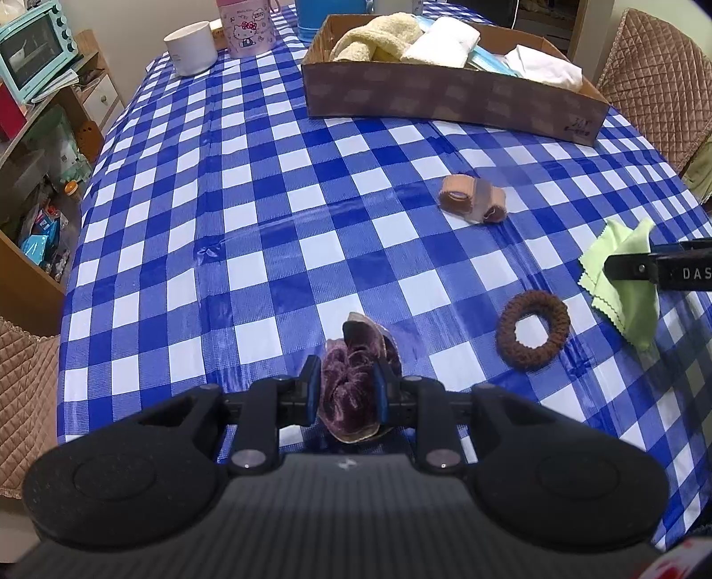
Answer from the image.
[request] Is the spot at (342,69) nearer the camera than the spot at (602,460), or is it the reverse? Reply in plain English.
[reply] The nearer to the camera, of the spot at (342,69) and the spot at (602,460), is the spot at (602,460).
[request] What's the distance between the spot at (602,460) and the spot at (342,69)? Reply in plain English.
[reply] The spot at (602,460) and the spot at (342,69) are 331 millimetres apart.
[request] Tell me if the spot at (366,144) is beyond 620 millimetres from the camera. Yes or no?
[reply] no
